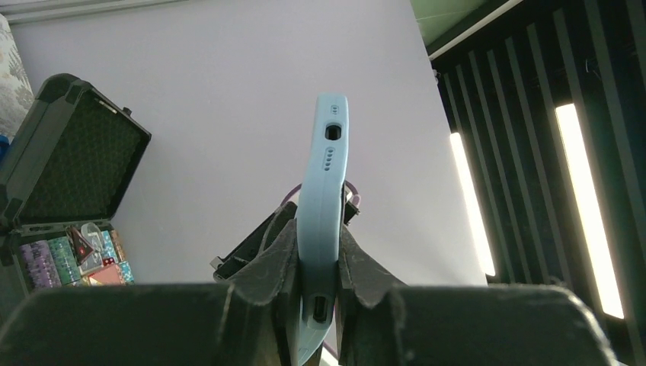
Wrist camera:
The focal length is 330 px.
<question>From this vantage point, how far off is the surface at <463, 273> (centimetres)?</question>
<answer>Approximately 93.6 centimetres.</answer>
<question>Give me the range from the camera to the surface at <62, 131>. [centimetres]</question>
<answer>42.3 centimetres.</answer>
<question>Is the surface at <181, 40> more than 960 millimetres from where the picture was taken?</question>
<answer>No.</answer>
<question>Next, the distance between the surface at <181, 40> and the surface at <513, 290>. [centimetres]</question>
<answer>I get 89.2 centimetres.</answer>
